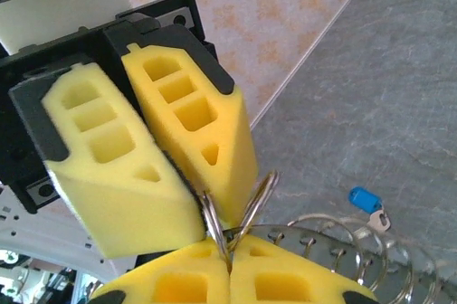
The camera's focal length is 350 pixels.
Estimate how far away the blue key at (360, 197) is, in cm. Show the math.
Physical size ≈ 4.2 cm
Opposite edges: (350, 191), (380, 209)
Apparent size = √((380 - 350)² + (209 - 191)²) = 35 px
Depth = focal length × physical size / apparent size = 350 × 4.2 / 35 = 42.0 cm
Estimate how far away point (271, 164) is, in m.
0.60
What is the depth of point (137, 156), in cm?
8.7
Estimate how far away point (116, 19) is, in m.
0.13
